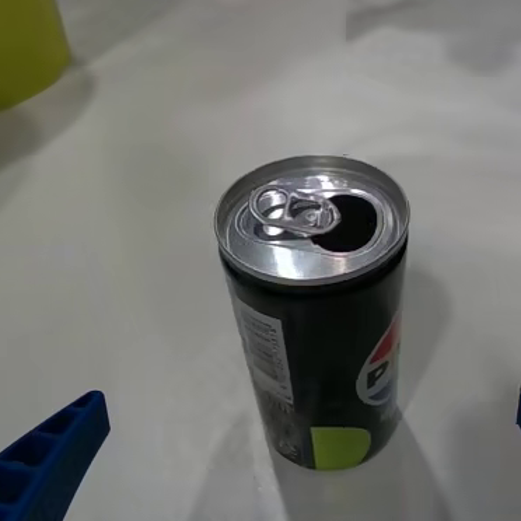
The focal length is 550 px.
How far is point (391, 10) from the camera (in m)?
0.52
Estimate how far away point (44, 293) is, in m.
0.28
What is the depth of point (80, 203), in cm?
32.9
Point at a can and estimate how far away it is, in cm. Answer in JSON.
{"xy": [314, 275], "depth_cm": 13.3}
